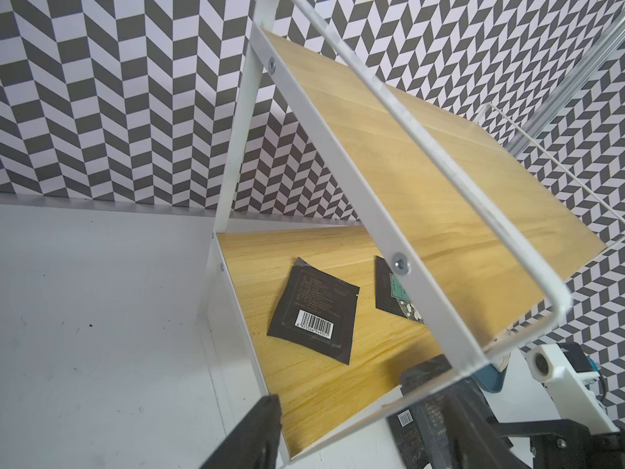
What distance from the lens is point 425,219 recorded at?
0.116 m

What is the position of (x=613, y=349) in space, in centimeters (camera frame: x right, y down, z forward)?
(69.5, 24.8, 50.9)

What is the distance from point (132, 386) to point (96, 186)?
29.3 centimetres

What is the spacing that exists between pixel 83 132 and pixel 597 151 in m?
0.987

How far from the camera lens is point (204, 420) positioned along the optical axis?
0.317 m

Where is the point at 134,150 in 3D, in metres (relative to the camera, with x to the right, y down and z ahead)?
(-0.259, -0.114, 0.431)

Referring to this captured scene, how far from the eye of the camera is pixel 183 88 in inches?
15.43

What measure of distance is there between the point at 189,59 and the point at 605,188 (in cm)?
86.2

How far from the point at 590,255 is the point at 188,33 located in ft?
1.599

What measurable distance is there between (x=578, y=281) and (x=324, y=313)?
723mm

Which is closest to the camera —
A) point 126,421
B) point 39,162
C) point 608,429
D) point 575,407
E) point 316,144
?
point 316,144

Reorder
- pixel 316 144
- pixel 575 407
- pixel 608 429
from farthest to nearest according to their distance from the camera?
pixel 575 407, pixel 608 429, pixel 316 144

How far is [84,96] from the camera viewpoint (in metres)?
0.369

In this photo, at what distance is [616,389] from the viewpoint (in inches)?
19.76

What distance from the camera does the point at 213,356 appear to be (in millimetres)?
364

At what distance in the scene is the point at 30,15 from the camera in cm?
31.1

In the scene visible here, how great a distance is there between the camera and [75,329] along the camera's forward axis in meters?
0.339

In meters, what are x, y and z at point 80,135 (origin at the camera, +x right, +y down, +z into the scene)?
(-0.304, -0.121, 0.398)

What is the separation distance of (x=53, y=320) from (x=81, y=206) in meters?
0.177

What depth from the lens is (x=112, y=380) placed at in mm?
317

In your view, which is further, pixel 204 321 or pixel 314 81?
pixel 204 321

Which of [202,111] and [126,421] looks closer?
[126,421]

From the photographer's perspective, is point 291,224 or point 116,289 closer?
point 116,289
